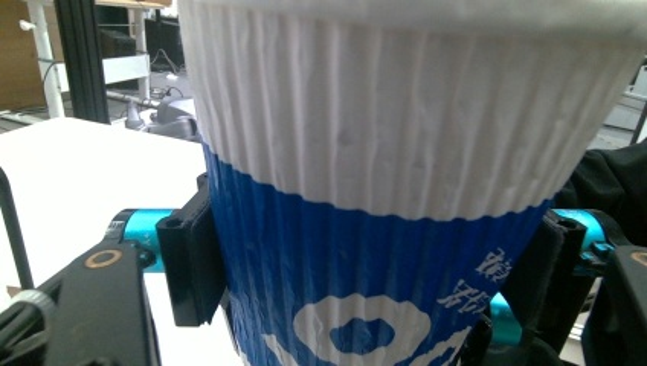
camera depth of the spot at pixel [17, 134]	19.5 in
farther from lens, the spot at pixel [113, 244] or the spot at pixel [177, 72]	The spot at pixel [177, 72]
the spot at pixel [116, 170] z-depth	17.5 in
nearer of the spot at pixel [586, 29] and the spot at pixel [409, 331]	The spot at pixel [586, 29]
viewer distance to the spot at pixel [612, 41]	1.6 in
